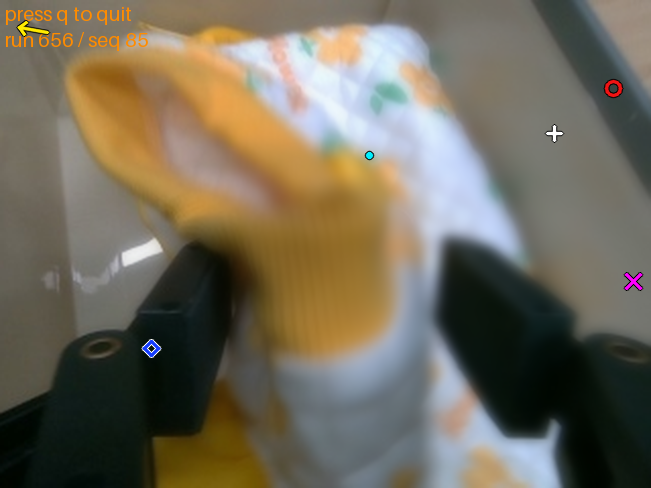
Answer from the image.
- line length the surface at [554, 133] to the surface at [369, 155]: 65 millimetres
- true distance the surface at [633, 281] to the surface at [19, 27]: 232 millimetres
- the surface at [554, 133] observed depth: 157 millimetres
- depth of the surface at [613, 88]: 136 millimetres
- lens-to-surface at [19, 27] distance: 160 millimetres
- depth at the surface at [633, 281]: 141 millimetres
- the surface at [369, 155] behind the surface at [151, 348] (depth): 113 millimetres
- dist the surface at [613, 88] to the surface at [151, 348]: 145 millimetres
